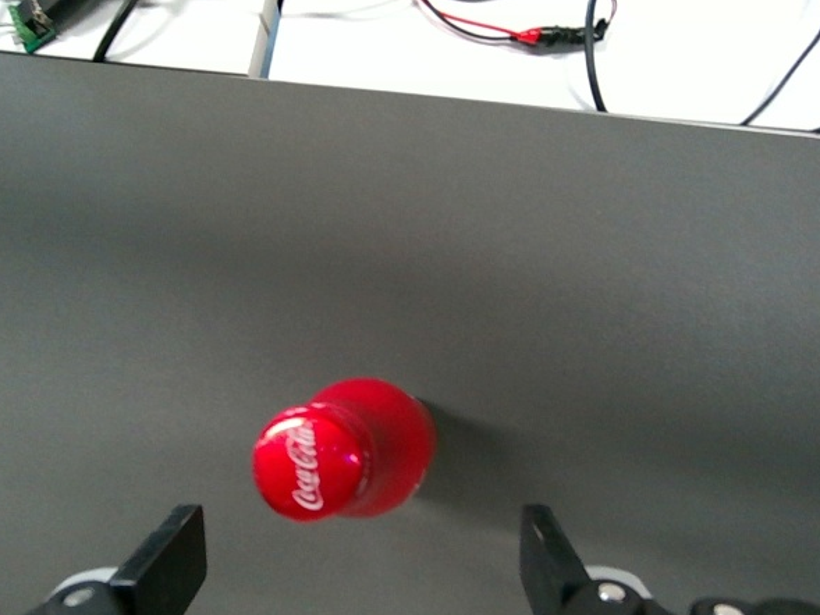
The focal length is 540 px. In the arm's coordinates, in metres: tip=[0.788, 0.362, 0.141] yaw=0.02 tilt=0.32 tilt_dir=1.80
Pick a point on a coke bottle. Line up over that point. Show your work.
Coke bottle: at (343, 451)
Where the gripper would land: (357, 513)
Error right in the picture: about 0.003 m
Error up in the picture: about 0.020 m
Picture right, in the arm's axes = (cos(yaw), sin(yaw)) = (cos(0.02), sin(0.02)) = (1.000, 0.020)
Picture up, in the arm's axes = (-sin(yaw), cos(yaw)) = (-0.020, 1.000)
Move = error right * picture right + error up * picture up = 0.003 * (1.000, 0.020) + 0.020 * (-0.020, 1.000) = (0.003, 0.020) m
New position = tip + move = (0.788, 0.362) + (0.003, 0.020) = (0.791, 0.382) m
Length of the move = sqrt(0.003^2 + 0.020^2) = 0.02022 m
Lined up to begin with (within 0.02 m)? 0.02022 >= 0.02, so no
